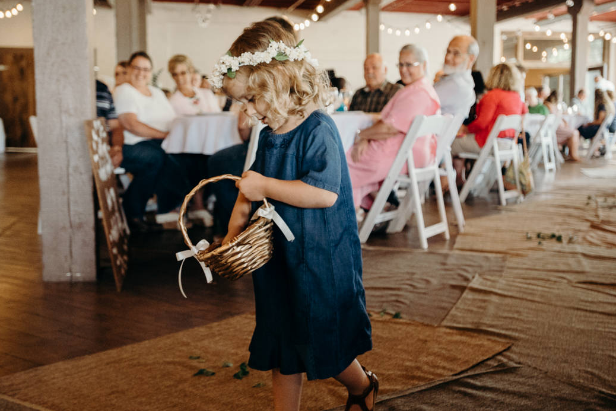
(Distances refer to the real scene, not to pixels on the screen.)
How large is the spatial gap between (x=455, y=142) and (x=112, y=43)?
10.4 metres

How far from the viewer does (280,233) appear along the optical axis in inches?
57.9

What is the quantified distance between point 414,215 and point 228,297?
8.76ft

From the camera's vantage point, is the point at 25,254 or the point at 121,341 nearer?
the point at 121,341

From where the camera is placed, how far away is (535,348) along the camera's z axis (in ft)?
7.34

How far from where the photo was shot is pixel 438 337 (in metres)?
2.36

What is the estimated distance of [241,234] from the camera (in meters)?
1.33

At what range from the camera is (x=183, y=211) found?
4.58ft

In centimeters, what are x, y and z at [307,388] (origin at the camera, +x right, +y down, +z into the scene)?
(0, 59, 196)

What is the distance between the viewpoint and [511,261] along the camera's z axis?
3533 mm

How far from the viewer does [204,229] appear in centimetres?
443

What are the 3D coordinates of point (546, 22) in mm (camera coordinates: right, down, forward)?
(6654, -5124, 16747)

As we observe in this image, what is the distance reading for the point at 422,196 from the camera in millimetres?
4746

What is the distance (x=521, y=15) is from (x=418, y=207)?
13.1 metres

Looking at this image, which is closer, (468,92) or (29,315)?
(29,315)

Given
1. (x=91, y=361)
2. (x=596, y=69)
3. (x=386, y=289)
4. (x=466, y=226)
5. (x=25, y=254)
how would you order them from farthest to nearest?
(x=596, y=69), (x=466, y=226), (x=25, y=254), (x=386, y=289), (x=91, y=361)

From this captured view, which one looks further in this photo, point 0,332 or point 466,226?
point 466,226

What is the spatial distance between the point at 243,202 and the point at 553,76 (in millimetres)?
20367

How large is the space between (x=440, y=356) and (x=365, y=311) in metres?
0.73

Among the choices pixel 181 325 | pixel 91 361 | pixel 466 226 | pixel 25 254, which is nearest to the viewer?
pixel 91 361

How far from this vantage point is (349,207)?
154 cm

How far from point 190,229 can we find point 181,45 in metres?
11.3

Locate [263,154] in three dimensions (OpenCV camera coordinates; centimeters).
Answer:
(-11, -13, 151)
